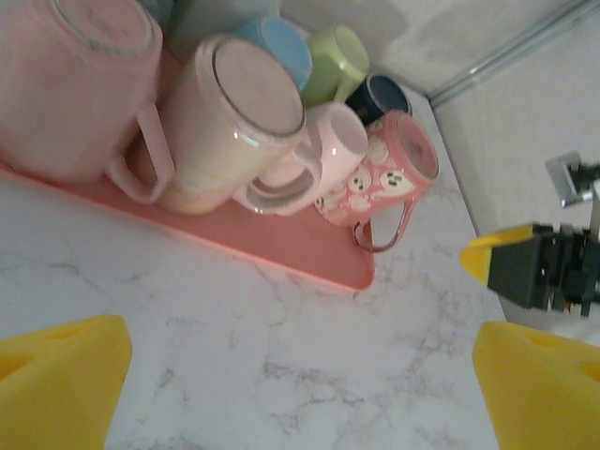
Suppose a robot drags the handle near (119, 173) a little to the right. Relative to the image, is that away from the centre or toward the centre? -> toward the centre
For an arm entering from the left edge of the camera's view, which of the cream mug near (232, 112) or the handle is first in line? -> the handle
